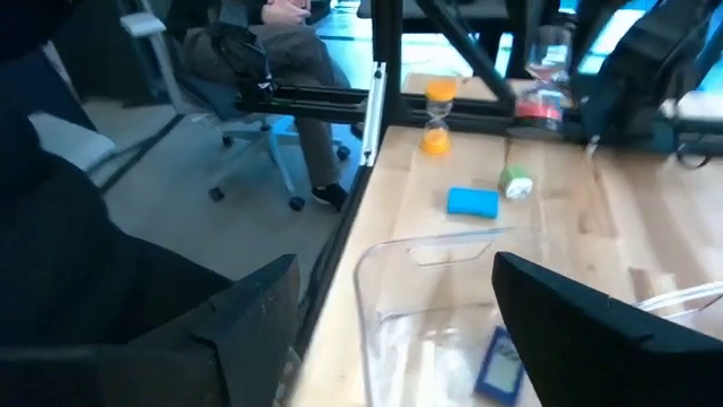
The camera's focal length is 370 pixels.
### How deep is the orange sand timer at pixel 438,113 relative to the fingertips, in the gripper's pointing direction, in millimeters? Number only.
435

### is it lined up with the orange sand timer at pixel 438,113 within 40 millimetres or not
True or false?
False.

